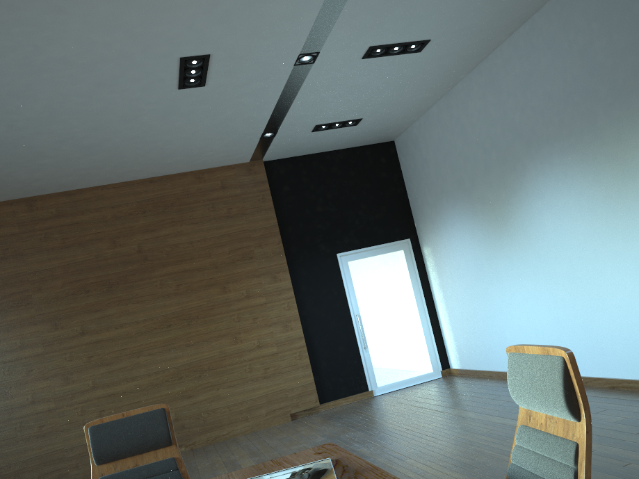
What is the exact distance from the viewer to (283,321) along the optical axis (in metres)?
8.65

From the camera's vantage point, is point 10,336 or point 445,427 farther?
point 10,336

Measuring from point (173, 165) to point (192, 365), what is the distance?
8.81 feet

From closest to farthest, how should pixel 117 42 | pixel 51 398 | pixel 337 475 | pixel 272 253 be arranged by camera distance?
pixel 337 475 < pixel 117 42 < pixel 51 398 < pixel 272 253

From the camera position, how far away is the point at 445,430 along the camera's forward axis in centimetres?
579

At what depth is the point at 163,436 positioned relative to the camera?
2890 millimetres

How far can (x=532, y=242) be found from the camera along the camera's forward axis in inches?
266

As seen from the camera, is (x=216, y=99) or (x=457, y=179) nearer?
(x=216, y=99)

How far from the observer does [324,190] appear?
364 inches

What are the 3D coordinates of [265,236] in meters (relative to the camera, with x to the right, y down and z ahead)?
(-0.77, -0.05, 8.80)

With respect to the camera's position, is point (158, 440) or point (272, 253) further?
point (272, 253)

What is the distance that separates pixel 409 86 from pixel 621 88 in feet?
8.66

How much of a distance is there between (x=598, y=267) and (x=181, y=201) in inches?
212

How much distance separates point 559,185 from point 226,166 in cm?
461

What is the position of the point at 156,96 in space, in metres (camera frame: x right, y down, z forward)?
(-1.54, -1.35, 5.93)

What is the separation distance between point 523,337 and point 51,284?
5.98 metres

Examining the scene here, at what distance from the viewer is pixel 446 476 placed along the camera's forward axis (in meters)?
4.39

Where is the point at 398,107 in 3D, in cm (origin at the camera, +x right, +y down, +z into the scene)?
(102, -170, 804)

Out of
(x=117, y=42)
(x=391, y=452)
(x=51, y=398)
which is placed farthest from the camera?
(x=51, y=398)

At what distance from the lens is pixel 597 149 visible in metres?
5.60

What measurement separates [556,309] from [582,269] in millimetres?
670

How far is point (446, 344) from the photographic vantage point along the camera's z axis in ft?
30.3

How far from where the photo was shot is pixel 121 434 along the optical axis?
286 centimetres
